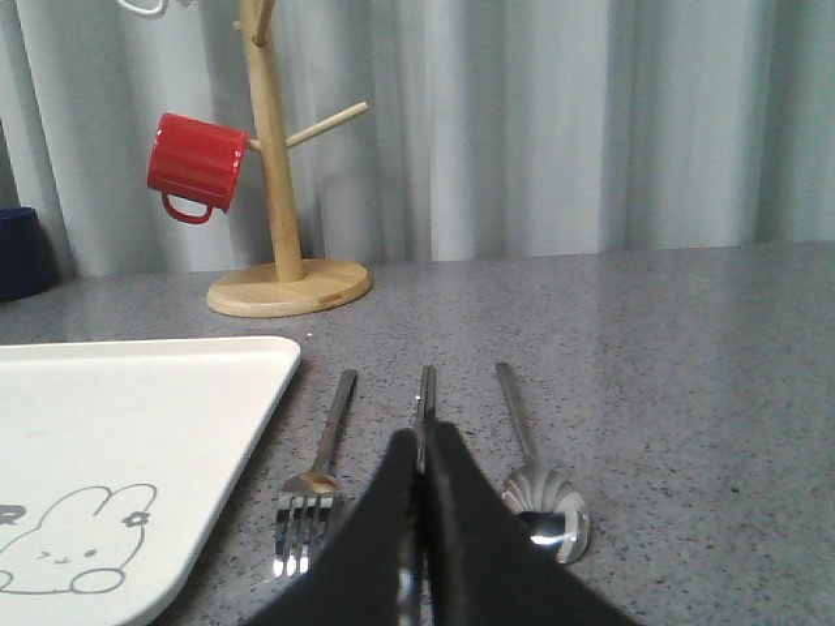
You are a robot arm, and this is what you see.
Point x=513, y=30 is 8.6 inches above the tabletop.
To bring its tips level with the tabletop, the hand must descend 4.4 inches.
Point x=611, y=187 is 2.6 inches above the tabletop.
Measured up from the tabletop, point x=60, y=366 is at 0.0 inches.
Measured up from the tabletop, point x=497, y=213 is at 1.7 inches.
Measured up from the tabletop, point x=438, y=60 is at 7.8 inches.
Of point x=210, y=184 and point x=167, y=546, point x=210, y=184 is higher.
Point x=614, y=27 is 8.5 inches above the tabletop.
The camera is 7.1 inches above the tabletop.
